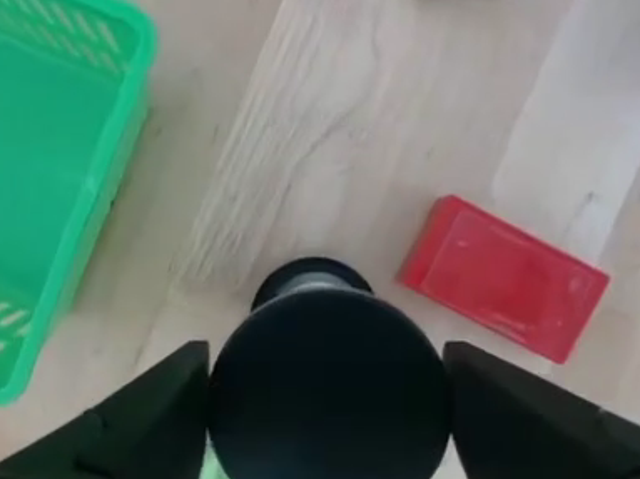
[request] Would the red block at (503,277) have to move leftward in the picture to reach its centre?
a) no b) yes
[reply] b
[request] In a y-up frame laid over the photo, is the y component of the offset vector from the black cap at (325,411) toward the red block at (503,277) positive or negative?
a) negative b) positive
[reply] b
[request] Would pushing the black cap at (325,411) toward the red block at (503,277) send it rightward in this image?
a) no b) yes
[reply] b
[request] Which of the black cap at (325,411) or the red block at (503,277) could the wrist camera touch with a longer straight move?
a) the black cap b) the red block
[reply] b
[request] Suppose you list the objects from nearest to farthest relative to the camera. Is the red block at (503,277) listed earlier than the black cap at (325,411)?
a) no b) yes
[reply] a
[request] With pixel rows counted downward from the top edge, which has the larger row number, the red block at (503,277) or the black cap at (325,411)?
a) the red block b) the black cap
[reply] b
